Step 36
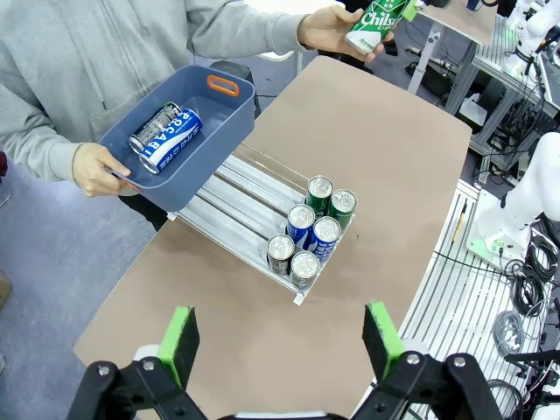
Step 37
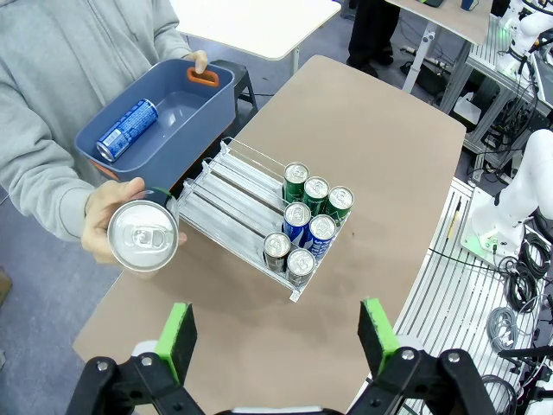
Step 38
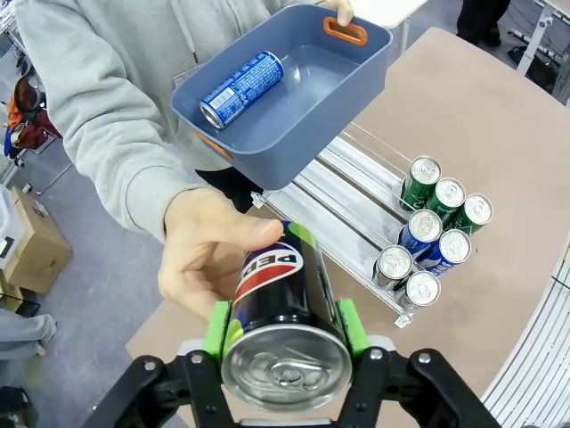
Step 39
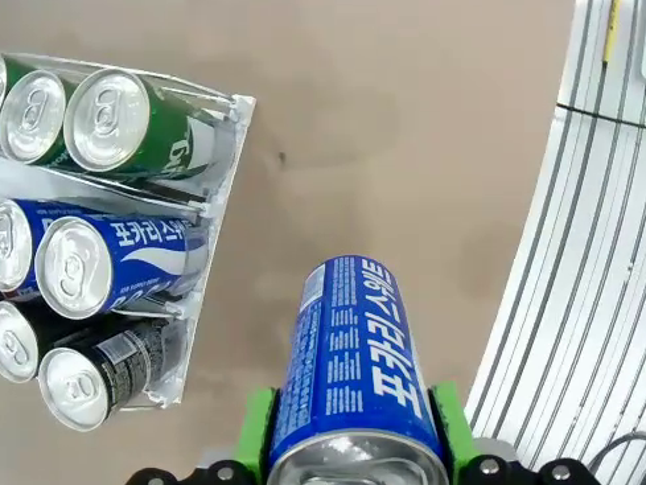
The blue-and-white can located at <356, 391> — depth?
about 11.8 centimeters
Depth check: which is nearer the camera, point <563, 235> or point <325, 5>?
point <325, 5>
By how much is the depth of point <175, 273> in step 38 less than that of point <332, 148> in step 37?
62.8 centimeters
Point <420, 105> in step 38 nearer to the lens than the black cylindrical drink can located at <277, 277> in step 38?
nope
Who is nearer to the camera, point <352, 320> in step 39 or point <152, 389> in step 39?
point <352, 320> in step 39
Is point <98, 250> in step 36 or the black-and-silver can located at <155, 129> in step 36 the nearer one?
the black-and-silver can located at <155, 129> in step 36
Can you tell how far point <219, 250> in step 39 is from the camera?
about 35.8 centimeters
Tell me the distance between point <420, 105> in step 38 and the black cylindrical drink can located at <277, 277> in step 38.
about 70.1 centimeters
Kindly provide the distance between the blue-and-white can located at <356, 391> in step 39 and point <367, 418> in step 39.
about 1.0 centimeters
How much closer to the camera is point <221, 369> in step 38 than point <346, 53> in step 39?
23.1 centimeters
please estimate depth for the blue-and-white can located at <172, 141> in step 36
about 53.3 centimeters
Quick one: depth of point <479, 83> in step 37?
about 185.4 centimeters
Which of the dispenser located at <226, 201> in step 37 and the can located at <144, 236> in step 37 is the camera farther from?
the dispenser
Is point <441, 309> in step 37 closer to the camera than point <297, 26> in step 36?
nope
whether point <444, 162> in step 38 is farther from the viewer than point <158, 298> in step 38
nope
